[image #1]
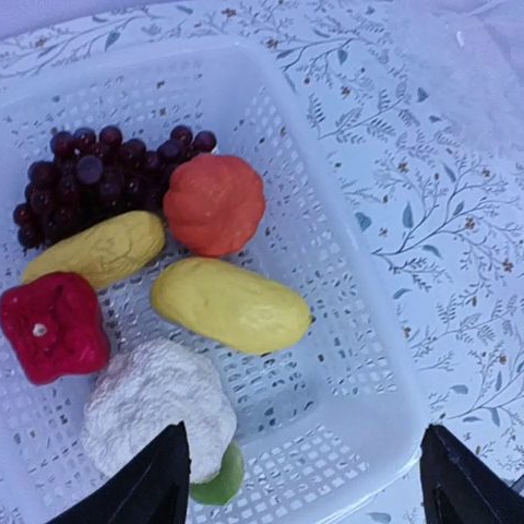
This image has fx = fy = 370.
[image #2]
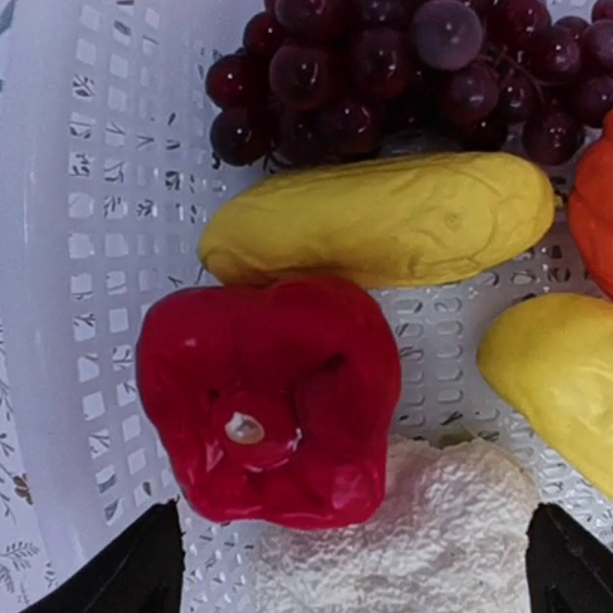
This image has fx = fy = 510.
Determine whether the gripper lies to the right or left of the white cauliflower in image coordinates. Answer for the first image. right
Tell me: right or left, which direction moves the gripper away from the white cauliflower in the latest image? left
